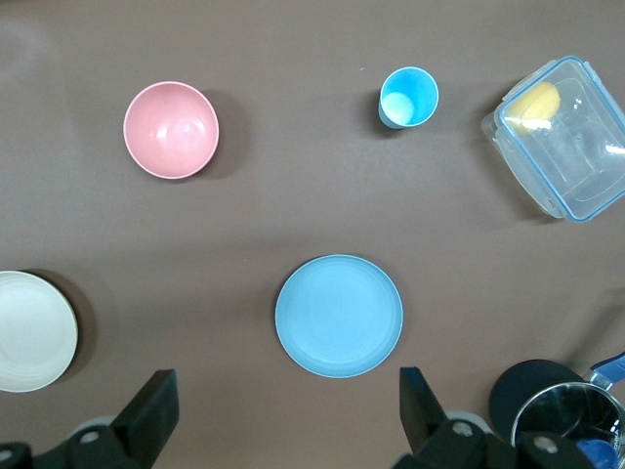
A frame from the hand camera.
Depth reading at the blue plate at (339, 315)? I'd say 610 millimetres.
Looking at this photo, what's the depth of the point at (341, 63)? Estimated at 566 millimetres.
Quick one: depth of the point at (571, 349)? It's 614 millimetres away.
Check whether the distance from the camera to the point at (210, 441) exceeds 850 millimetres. no
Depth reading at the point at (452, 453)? Around 94 millimetres.
